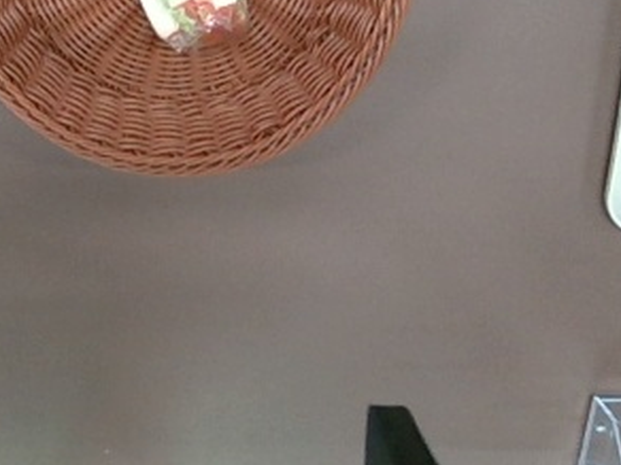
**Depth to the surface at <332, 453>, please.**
It's 72.6 cm away.

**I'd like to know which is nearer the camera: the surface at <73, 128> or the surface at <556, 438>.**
That would be the surface at <73, 128>.

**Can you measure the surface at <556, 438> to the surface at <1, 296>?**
Best guess: 47.5 cm.

